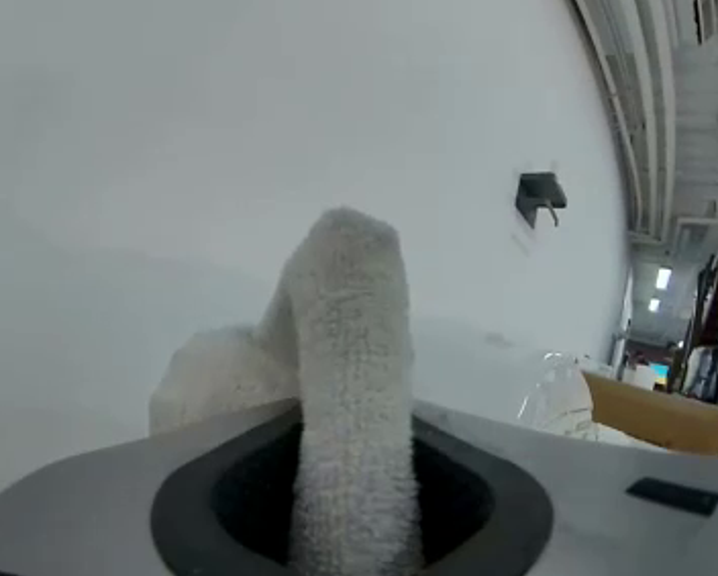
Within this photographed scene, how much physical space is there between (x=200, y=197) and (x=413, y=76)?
0.457 meters

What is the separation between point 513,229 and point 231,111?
81.0 centimetres

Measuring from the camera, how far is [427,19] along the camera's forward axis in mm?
504

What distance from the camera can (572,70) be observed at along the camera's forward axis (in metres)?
1.211

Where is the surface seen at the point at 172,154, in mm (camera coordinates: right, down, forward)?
(-214, -150, 294)

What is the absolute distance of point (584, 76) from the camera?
4.603 feet

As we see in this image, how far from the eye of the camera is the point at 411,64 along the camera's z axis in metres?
0.496

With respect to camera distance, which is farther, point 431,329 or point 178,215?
point 431,329

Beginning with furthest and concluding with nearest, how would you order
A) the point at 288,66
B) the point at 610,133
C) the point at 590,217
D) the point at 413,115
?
the point at 610,133
the point at 590,217
the point at 413,115
the point at 288,66

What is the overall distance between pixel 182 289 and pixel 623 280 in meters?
4.844

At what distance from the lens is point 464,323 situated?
734 mm

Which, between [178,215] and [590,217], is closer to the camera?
[178,215]

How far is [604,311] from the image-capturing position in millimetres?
2474

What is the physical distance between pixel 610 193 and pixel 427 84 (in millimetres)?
2483

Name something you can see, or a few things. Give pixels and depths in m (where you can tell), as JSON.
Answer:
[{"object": "white wall", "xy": [96, 137], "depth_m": 0.237}, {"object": "cloth", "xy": [353, 360]}]

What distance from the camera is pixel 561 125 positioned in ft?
3.614

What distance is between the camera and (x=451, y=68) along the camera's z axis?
576mm

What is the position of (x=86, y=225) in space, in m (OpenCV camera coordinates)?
(-0.287, -0.058, 0.251)
